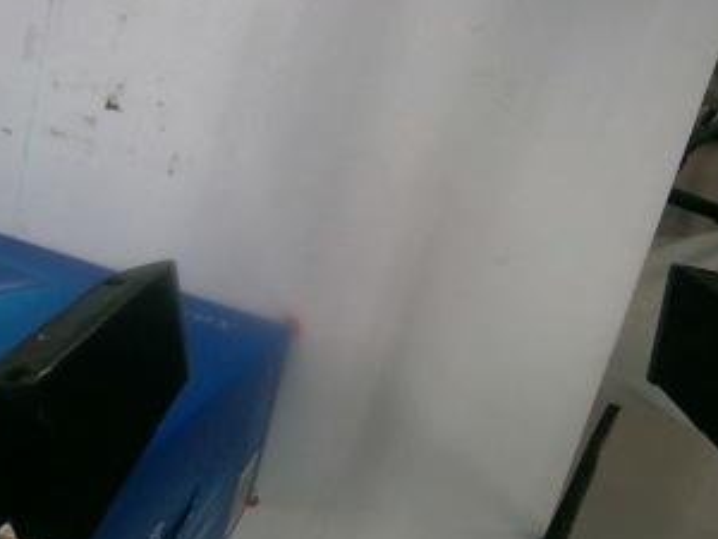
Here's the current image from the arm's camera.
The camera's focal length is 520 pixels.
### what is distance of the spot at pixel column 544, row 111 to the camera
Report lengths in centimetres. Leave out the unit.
22.4

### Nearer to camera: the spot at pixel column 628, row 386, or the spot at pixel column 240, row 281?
spot at pixel column 240, row 281

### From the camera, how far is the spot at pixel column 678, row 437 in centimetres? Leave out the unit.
85.9

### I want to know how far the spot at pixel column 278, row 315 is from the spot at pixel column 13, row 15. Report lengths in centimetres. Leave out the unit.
19.2

